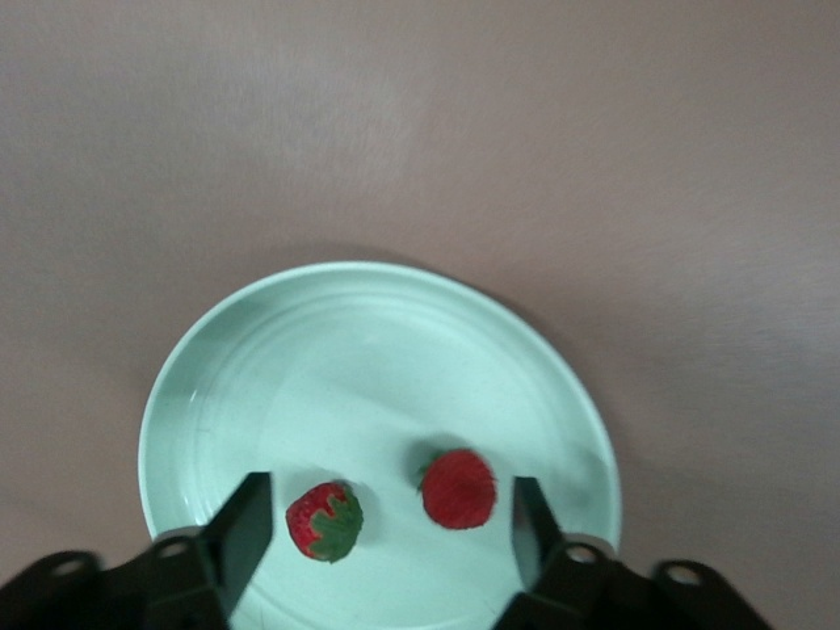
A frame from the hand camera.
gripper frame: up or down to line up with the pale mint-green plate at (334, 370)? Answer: up
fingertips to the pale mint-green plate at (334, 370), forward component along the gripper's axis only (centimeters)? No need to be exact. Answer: 6
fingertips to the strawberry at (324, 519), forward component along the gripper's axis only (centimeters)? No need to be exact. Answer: 4
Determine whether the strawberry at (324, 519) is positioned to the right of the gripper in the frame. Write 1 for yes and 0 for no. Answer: 0
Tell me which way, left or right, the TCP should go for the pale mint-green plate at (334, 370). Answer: left
